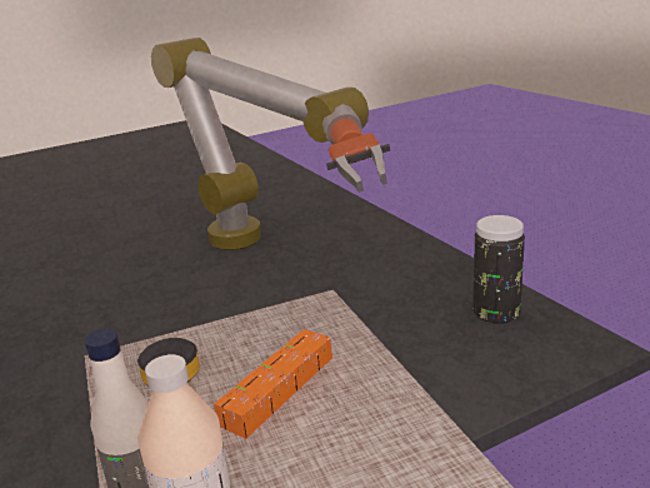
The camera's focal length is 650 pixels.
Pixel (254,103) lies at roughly 1.219 m from the camera.
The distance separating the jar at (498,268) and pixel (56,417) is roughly 0.651 m.
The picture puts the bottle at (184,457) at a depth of 0.483 m.
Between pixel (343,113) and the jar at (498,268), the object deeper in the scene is pixel (343,113).
